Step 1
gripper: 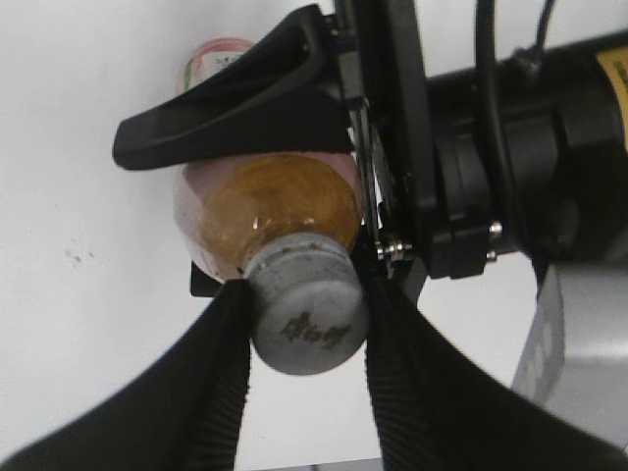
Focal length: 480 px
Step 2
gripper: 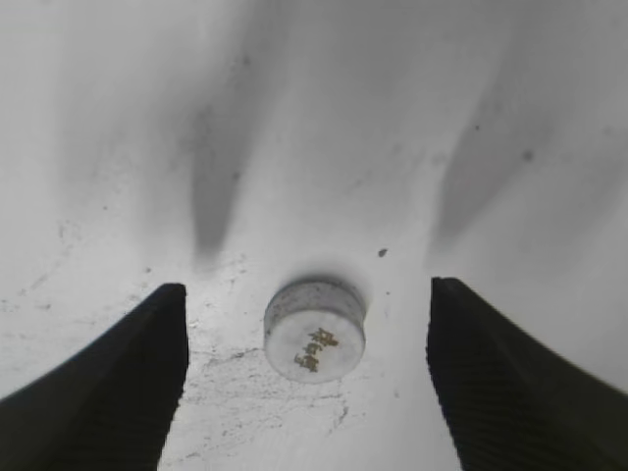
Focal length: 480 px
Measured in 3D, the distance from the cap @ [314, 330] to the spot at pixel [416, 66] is seven centimetres.
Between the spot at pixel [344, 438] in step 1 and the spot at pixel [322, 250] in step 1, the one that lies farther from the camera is the spot at pixel [344, 438] in step 1.
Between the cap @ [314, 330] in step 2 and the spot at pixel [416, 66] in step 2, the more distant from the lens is the cap @ [314, 330] in step 2.
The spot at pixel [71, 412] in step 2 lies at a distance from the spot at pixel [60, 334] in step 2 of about nine centimetres.
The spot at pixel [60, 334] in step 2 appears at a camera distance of fifteen centimetres.
